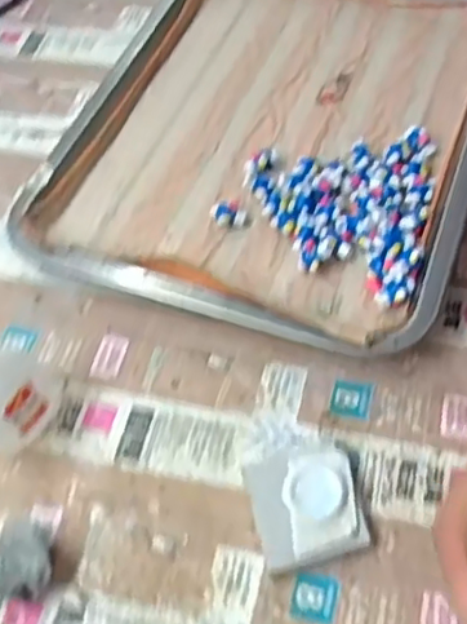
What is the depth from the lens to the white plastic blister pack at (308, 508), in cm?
35.8
